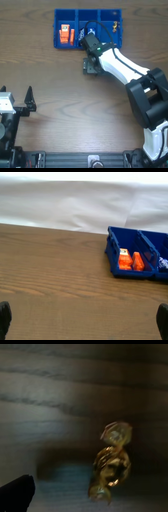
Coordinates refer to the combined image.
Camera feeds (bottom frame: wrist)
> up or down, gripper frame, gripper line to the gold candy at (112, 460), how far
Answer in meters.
up by 0.010 m
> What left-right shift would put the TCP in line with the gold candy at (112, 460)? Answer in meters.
right by 0.005 m
